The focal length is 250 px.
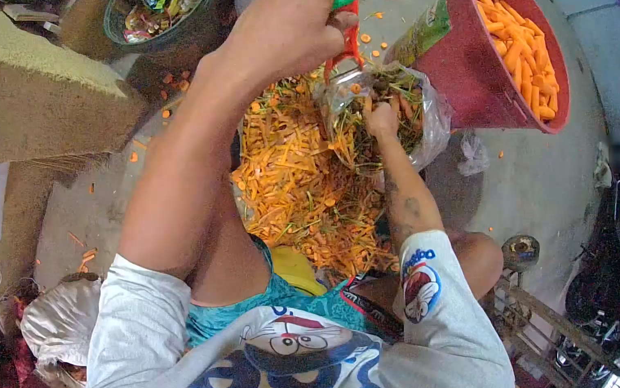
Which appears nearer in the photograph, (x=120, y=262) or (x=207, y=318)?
(x=120, y=262)

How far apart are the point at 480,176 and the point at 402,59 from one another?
0.638 meters

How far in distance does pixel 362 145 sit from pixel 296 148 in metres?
0.180

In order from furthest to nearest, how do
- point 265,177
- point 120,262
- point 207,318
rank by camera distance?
1. point 265,177
2. point 207,318
3. point 120,262

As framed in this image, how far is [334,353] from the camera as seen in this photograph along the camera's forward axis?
8.71 inches

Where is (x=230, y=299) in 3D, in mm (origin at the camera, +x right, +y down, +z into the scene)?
(-120, 161, 346)

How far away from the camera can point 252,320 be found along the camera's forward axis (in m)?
0.324

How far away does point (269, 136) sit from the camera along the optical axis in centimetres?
70.4

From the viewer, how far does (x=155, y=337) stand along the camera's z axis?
166 mm

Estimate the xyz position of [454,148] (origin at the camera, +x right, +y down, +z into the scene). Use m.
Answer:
(0.572, -0.183, 0.863)

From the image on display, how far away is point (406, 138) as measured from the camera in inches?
25.86

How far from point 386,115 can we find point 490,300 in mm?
1277

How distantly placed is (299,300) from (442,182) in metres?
0.720

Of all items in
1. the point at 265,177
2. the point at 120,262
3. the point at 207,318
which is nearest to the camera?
the point at 120,262

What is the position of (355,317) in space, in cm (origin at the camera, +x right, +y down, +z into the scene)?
(9.2, 23.7, 43.8)

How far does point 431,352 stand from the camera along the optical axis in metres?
0.203

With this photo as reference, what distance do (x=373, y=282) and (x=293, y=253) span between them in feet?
1.191

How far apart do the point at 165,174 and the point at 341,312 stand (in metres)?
0.402

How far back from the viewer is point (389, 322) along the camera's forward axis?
15.56 inches

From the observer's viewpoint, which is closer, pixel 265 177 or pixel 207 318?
pixel 207 318

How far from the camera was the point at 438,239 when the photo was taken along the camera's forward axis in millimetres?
310

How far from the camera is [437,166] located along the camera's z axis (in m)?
0.863
